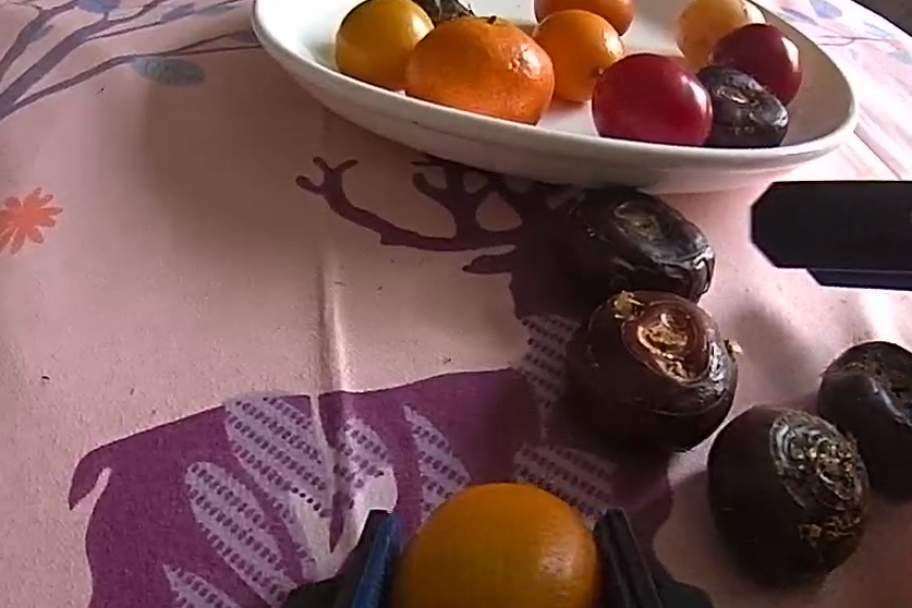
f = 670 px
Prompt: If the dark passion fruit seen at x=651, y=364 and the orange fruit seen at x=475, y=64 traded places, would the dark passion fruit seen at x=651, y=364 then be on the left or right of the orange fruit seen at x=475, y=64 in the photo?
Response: left

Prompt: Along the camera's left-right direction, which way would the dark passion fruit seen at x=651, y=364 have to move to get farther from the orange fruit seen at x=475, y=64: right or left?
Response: right

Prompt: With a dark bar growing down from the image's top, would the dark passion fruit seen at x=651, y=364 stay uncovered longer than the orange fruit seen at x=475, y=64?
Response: yes

